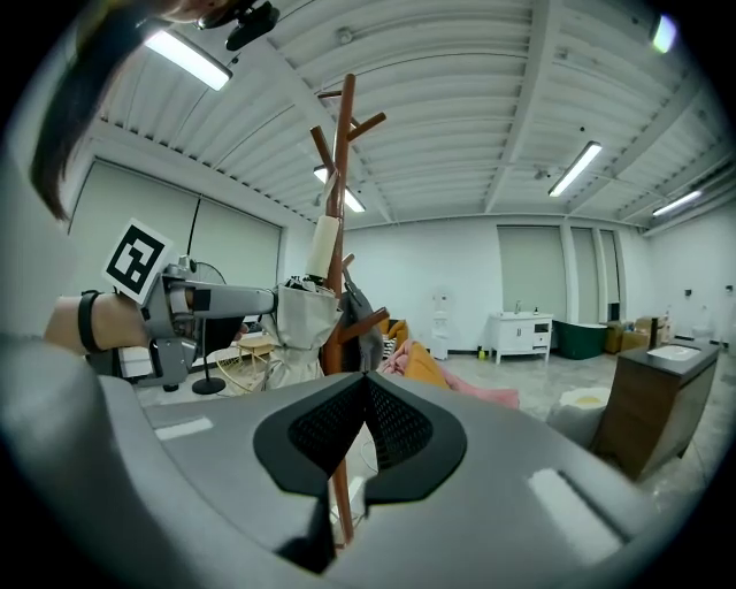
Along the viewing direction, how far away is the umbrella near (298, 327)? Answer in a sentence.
Its depth is about 0.6 feet.

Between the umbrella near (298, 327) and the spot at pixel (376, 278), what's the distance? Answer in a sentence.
The distance is about 11.1 feet.

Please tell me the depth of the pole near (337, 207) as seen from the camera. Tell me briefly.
Depth: 0.9 feet.

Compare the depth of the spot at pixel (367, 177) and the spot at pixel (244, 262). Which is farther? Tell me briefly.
Farther: the spot at pixel (244, 262)

